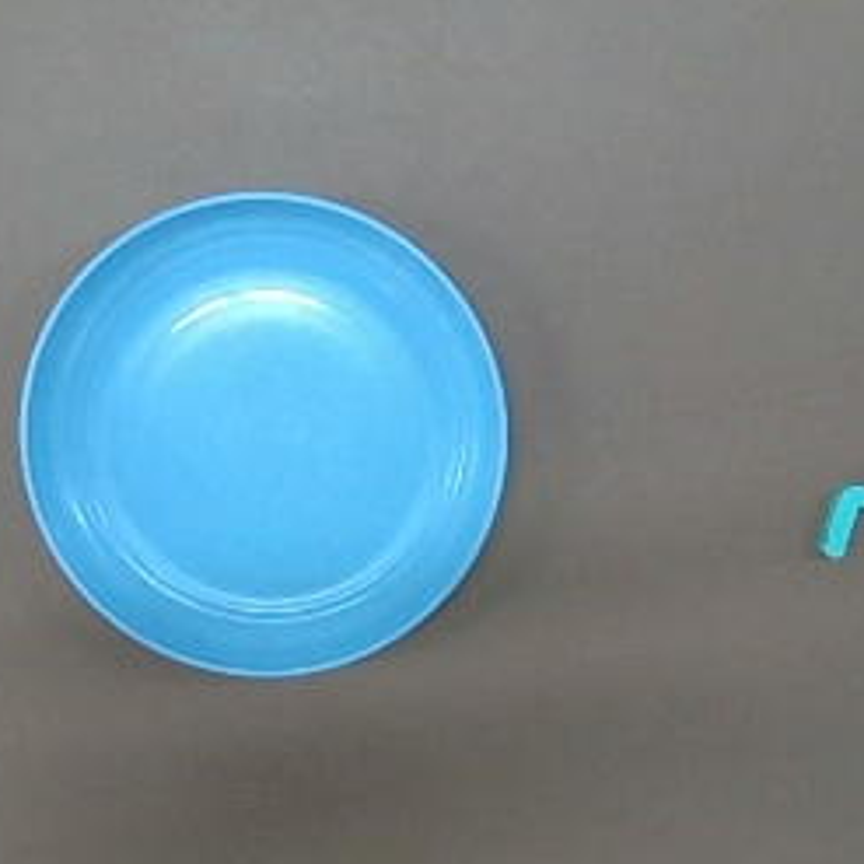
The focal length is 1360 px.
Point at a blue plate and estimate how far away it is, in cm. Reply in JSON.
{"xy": [264, 428], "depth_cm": 56.9}
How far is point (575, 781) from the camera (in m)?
0.60
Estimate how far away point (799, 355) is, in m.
0.57
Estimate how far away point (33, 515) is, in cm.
57.6
